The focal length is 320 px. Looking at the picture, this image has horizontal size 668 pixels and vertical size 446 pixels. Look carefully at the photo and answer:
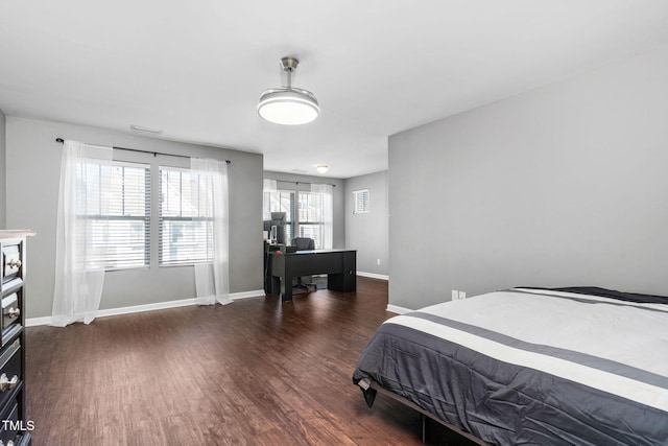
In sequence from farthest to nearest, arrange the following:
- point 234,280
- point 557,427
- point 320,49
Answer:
point 234,280, point 320,49, point 557,427

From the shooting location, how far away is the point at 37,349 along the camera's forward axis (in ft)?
10.3

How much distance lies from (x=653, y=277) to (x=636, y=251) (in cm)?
21

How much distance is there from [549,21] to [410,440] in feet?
8.77

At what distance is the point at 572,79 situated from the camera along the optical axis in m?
2.77

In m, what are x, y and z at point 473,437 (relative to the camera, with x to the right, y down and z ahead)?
(0.62, 0.95, 1.43)

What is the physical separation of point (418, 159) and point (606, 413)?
341 cm

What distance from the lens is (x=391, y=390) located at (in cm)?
182

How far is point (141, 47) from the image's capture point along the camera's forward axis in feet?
7.77

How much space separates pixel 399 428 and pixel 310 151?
4.54 m

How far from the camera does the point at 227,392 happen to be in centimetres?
231

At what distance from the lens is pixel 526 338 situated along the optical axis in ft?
5.01

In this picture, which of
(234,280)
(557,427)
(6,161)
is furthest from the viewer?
(234,280)

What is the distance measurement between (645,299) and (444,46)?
87.0 inches

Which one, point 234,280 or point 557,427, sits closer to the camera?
point 557,427

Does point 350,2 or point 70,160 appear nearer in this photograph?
point 350,2

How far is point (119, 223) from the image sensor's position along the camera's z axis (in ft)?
14.8

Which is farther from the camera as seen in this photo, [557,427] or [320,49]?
[320,49]

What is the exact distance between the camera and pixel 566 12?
1.98 meters

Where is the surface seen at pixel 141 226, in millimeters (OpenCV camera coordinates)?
(-2777, 45, 4668)

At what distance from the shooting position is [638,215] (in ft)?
8.00

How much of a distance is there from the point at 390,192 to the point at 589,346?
328cm

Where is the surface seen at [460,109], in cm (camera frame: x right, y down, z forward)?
(139, -125, 354)
